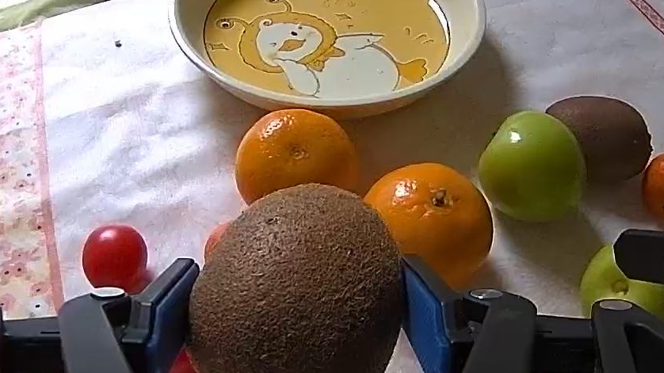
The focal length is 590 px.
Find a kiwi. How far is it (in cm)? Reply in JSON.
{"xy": [296, 303], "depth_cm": 12.3}
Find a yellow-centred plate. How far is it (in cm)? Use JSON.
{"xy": [340, 17], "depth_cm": 40.2}
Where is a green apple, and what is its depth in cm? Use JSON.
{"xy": [529, 163], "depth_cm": 27.2}
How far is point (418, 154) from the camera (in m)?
0.329
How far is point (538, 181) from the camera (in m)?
0.272
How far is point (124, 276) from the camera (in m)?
0.264
